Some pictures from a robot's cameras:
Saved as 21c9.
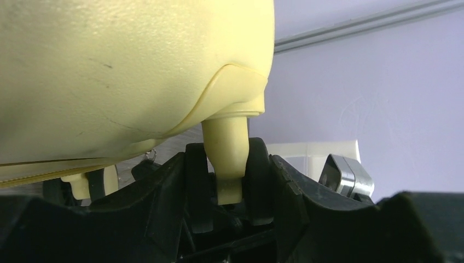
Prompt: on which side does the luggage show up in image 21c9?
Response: Left.

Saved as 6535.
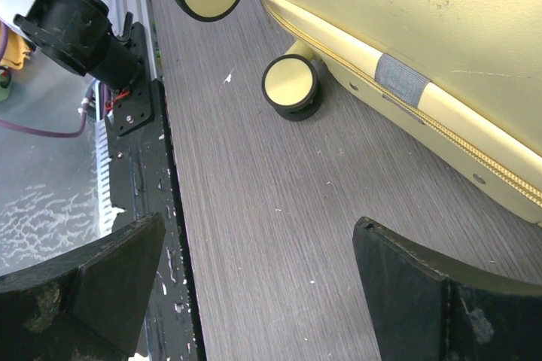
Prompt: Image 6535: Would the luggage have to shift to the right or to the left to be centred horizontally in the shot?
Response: Left.

